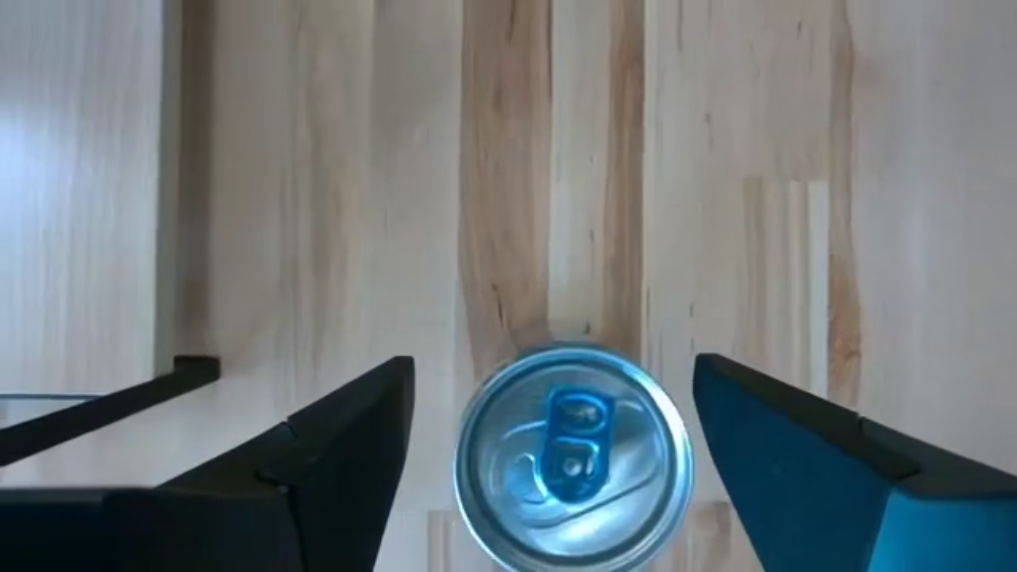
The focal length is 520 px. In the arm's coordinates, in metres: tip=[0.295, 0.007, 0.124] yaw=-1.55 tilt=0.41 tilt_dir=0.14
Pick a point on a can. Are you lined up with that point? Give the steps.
Can: at (574, 447)
Where the gripper would land: (552, 358)
Offset right in the image ≈ 0.007 m
Offset up in the image ≈ -0.030 m
Image right, in the arm's axes = (cos(yaw), sin(yaw)) = (cos(-1.55), sin(-1.55)) = (0.021, -1.000)
Image up, in the arm's axes = (-sin(yaw), cos(yaw)) = (1.000, 0.021)
Move = offset right × image right + offset up × image up = 0.007 × (0.021, -1.000) + (-0.030) × (1.000, 0.021) = (-0.030, -0.008) m
New position = tip + move = (0.295, 0.007) + (-0.030, -0.008) = (0.265, -0.001) m
Distance to move = √((-0.030)² + (-0.008)²) = 0.031 m
Lined up (within 0.02 m)? 0.031 ≥ 0.02, so no
